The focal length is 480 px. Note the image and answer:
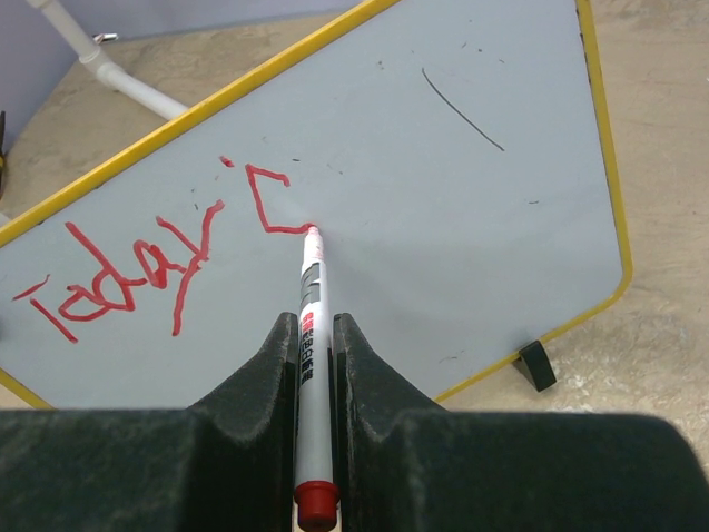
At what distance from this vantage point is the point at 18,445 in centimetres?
3.1

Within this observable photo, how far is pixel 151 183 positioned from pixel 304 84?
69 millimetres

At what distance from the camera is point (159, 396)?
0.237 m

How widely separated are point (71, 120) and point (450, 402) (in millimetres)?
633

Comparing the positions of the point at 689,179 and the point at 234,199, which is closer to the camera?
the point at 234,199

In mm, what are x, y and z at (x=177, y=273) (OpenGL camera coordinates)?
(-76, -3, -204)

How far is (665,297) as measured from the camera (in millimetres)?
304

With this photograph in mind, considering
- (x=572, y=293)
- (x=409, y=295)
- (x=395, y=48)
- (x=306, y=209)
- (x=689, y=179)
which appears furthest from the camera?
(x=689, y=179)

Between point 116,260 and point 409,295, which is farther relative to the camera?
point 409,295

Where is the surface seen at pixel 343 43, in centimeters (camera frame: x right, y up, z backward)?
(-0.4, 8.0, -17.6)

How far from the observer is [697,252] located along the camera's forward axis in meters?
0.313

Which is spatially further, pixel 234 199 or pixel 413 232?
pixel 413 232

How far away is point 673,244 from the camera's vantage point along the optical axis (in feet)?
1.049

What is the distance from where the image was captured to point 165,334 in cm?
21.8

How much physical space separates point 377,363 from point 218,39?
0.644m

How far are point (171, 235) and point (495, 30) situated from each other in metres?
0.149

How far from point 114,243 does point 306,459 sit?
0.138m

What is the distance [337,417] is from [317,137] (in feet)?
0.383

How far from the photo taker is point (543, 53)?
0.196 m

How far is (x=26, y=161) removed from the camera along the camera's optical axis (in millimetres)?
626

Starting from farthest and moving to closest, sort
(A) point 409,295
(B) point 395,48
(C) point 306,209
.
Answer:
1. (A) point 409,295
2. (C) point 306,209
3. (B) point 395,48

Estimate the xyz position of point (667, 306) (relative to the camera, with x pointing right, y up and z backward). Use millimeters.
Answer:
(188, -25, -301)

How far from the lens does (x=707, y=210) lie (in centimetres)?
32.5
